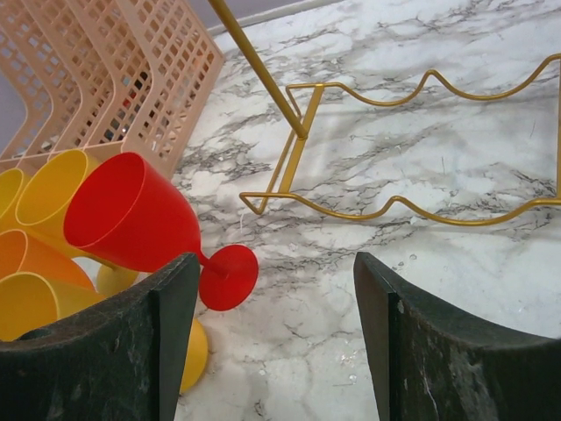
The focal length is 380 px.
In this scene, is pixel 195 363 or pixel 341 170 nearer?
pixel 195 363

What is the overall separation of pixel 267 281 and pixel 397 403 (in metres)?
0.297

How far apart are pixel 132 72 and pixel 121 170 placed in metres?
0.346

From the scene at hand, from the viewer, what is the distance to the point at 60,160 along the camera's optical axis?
1.192ft

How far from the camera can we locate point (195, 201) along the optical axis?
0.500 meters

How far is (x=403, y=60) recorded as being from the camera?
0.463 metres

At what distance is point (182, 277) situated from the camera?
0.416 feet

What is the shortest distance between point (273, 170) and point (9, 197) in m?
0.287

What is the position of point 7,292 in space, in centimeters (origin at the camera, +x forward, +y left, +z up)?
(26.1, 18.6, -5.6)

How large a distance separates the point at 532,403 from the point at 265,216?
390 mm

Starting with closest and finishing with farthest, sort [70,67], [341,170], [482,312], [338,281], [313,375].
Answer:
1. [482,312]
2. [313,375]
3. [338,281]
4. [341,170]
5. [70,67]

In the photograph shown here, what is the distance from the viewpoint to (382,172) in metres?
0.391

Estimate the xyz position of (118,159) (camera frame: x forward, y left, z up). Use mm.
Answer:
(312, 131, 42)

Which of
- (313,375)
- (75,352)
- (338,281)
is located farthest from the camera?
(338,281)

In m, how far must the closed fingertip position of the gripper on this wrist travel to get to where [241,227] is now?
0.293

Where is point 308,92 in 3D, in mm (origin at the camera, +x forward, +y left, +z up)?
(514, -38, 159)

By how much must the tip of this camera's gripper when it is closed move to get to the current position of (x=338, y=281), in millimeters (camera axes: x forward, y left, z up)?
(200, -55, -46)

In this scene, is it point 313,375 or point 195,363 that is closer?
point 313,375

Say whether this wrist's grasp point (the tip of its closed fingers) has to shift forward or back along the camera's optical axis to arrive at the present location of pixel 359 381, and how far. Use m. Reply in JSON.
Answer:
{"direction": "forward", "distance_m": 0.148}

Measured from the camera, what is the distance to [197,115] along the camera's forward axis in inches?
23.56

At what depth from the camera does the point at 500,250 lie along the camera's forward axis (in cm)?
29.9

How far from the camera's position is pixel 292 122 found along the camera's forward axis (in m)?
0.384

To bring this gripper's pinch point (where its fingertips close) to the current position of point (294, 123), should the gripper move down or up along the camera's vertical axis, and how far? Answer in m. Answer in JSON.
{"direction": "up", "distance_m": 0.108}

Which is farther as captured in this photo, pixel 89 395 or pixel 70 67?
pixel 70 67

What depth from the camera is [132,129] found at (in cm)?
49.4

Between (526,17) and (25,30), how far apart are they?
0.710m

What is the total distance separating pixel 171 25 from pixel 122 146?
20.8 centimetres
